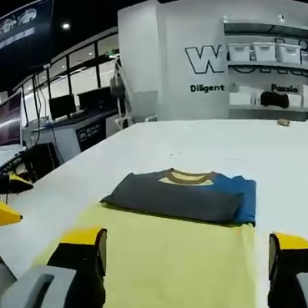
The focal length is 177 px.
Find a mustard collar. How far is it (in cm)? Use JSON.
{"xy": [188, 182], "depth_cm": 43.9}
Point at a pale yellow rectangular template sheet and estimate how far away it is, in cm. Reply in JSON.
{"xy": [175, 279], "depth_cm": 20.2}
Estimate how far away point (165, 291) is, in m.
0.183
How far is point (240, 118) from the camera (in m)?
2.500
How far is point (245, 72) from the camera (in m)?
2.331
